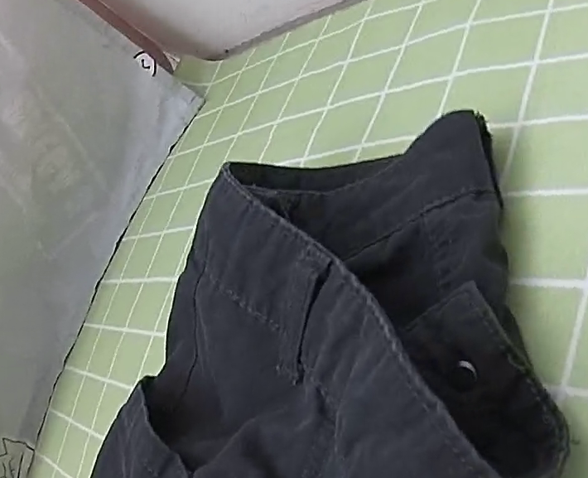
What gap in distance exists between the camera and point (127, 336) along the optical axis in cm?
43.2

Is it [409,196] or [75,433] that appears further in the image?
[75,433]

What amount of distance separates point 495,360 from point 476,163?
0.08m

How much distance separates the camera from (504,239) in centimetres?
23.3

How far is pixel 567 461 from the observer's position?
0.17 meters

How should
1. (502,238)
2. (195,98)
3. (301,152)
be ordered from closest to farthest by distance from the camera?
(502,238) < (301,152) < (195,98)

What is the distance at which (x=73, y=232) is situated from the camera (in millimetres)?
508

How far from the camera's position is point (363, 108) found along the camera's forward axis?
352mm

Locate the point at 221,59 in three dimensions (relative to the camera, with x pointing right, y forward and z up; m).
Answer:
(-0.071, 0.562, 0.170)

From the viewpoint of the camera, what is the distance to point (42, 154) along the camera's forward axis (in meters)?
0.48

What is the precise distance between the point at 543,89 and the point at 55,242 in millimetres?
396

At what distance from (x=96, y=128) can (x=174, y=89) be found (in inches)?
2.98

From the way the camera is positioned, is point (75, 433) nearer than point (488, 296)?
No

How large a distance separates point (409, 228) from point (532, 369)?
8.0 cm

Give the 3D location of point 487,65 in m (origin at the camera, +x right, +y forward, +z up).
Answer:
(0.093, 0.295, 0.092)

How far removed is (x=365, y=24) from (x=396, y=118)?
0.376 ft

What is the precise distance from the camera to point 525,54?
0.28 m

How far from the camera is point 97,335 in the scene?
471mm

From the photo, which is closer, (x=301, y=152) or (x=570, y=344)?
(x=570, y=344)

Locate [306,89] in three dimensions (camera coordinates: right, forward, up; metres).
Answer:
(0.006, 0.413, 0.102)

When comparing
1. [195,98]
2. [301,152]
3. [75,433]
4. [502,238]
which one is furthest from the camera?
[195,98]

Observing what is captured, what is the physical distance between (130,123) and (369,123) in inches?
10.45

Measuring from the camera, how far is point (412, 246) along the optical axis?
0.24m
